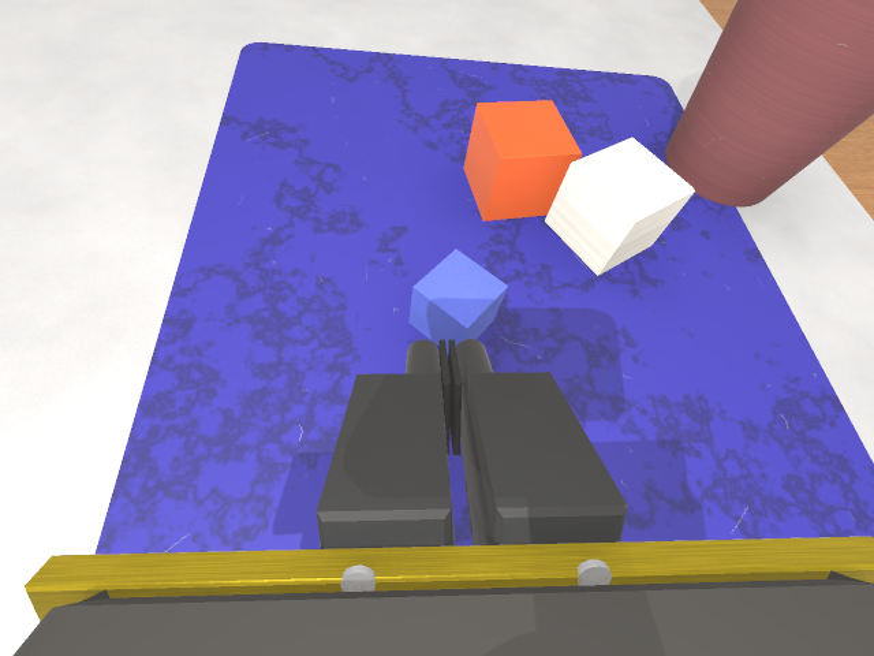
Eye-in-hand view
Depth-wise, along the approach, the cube @ (518,157) lies in front of the fingers by 5.6 centimeters.
According to the wrist camera, the cube @ (455,299) sits relative to the claw's center line at 2.0 centimeters up.
The horizontal offset in the image from the tool tip to the cube @ (616,204) is 6.6 centimeters right.
